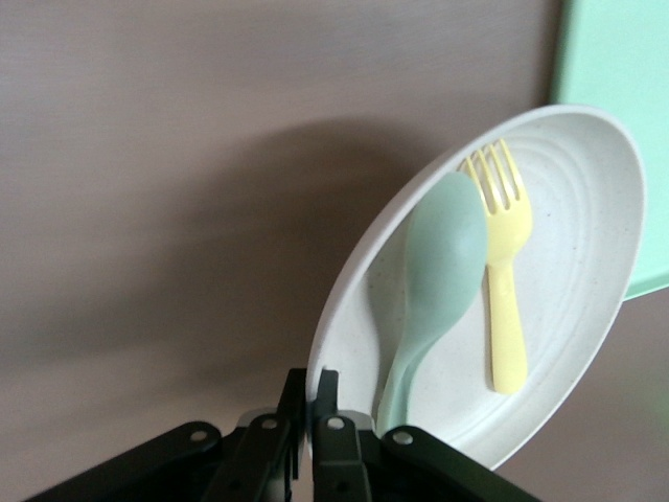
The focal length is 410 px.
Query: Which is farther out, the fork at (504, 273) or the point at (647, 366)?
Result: The point at (647, 366)
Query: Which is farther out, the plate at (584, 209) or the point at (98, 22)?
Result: The plate at (584, 209)
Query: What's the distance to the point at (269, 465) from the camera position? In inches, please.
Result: 4 inches
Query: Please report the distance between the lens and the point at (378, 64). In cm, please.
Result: 21 centimeters
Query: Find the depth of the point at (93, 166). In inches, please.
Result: 7 inches
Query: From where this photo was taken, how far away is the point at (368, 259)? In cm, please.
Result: 13 centimeters
